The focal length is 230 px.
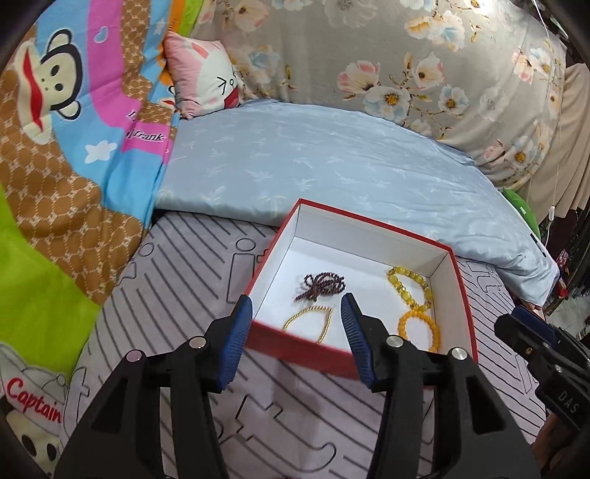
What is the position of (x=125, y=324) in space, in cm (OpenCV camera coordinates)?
(-18.2, 9.2, 18.1)

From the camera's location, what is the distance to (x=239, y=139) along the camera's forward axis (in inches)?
19.68

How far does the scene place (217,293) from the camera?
239mm

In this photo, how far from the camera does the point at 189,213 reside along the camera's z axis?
13.00 inches

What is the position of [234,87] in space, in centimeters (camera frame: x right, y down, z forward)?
(-24.9, -62.2, 75.5)

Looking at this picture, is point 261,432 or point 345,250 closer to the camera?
point 261,432

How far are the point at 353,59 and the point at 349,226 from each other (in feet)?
2.84

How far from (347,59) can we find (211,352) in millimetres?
1052

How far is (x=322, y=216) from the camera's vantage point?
296 millimetres

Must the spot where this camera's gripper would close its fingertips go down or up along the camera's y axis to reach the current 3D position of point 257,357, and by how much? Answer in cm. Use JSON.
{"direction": "down", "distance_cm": 7.8}

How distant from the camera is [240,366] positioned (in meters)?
0.18

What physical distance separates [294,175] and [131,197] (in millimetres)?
282

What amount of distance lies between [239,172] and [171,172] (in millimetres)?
126

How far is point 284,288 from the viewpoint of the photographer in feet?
0.85

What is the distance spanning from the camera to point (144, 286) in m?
0.22

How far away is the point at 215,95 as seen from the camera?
2.163 feet

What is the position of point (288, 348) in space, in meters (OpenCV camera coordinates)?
(-0.005, 0.087, 0.167)

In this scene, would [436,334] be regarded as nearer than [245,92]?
Yes

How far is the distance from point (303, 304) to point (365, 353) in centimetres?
17.4

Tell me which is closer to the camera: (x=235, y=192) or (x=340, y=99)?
(x=235, y=192)

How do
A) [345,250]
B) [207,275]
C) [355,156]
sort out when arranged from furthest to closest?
[355,156] > [345,250] > [207,275]

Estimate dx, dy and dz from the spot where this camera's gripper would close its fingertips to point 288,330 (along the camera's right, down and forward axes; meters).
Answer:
(-0.007, 0.059, 0.089)

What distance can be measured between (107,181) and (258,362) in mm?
344

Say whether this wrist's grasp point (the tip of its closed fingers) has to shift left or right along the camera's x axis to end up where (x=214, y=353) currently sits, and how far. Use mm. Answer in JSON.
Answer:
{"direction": "left", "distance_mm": 30}

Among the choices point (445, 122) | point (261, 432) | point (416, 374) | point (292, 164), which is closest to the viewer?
point (416, 374)

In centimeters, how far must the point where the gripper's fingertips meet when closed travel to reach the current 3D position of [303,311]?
11.8

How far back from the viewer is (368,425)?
14.9cm
